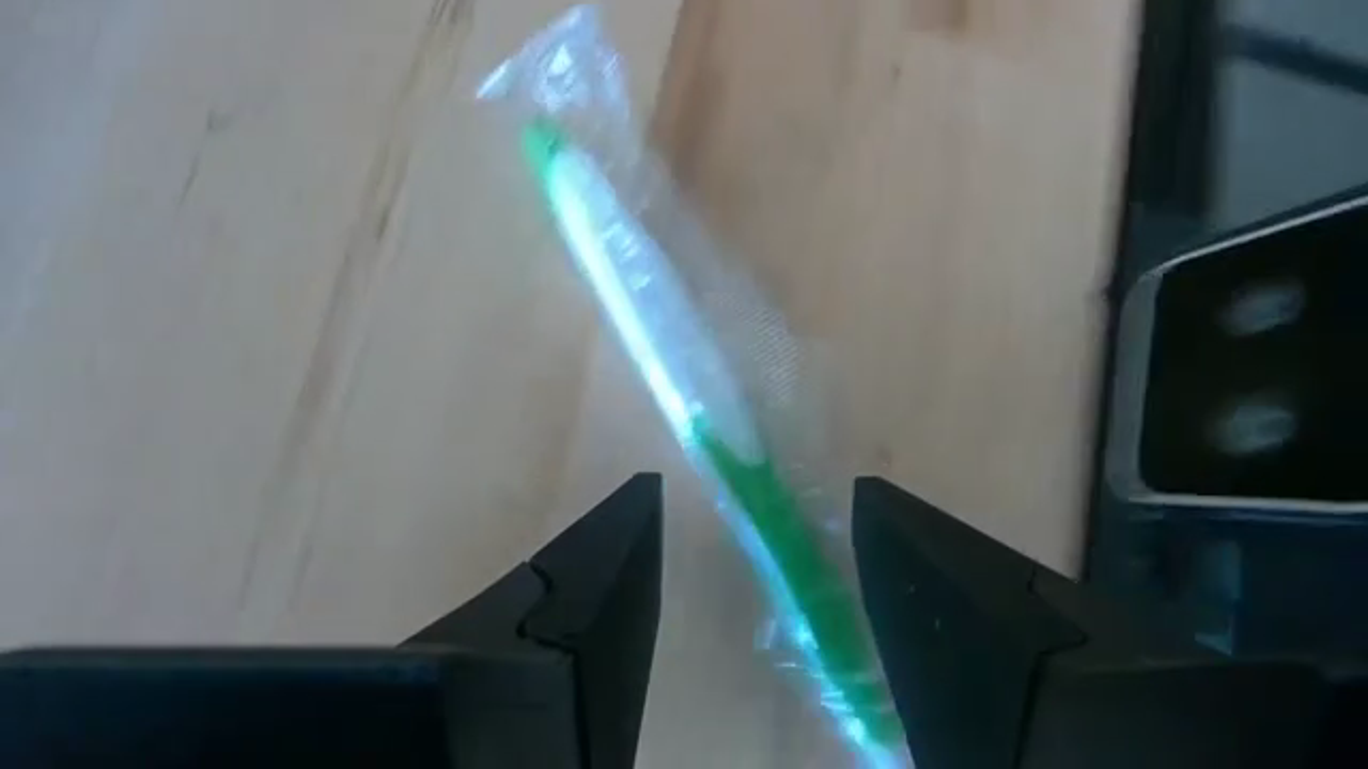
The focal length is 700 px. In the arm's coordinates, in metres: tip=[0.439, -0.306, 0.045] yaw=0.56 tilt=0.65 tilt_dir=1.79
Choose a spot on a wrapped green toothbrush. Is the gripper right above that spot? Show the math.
Wrapped green toothbrush: at (682, 417)
Where the gripper would land: (752, 511)
Offset right in the picture ≈ -0.011 m
Offset up in the picture ≈ 0.014 m
Picture right, in the arm's axes = (cos(yaw), sin(yaw)) = (cos(0.56), sin(0.56)) = (0.847, 0.531)
Picture up, in the arm's axes = (-sin(yaw), cos(yaw)) = (-0.531, 0.847)
Move = offset right * picture right + offset up * picture up = -0.011 * (0.847, 0.531) + 0.014 * (-0.531, 0.847) = (-0.017, 0.006) m
Goal = tip + move = (0.439, -0.306) + (-0.017, 0.006) = (0.422, -0.300) m
Length of the move = sqrt((-0.017)^2 + 0.006^2) = 0.018 m
Lined up (within 0.02 m)? 0.018 < 0.02, so yes
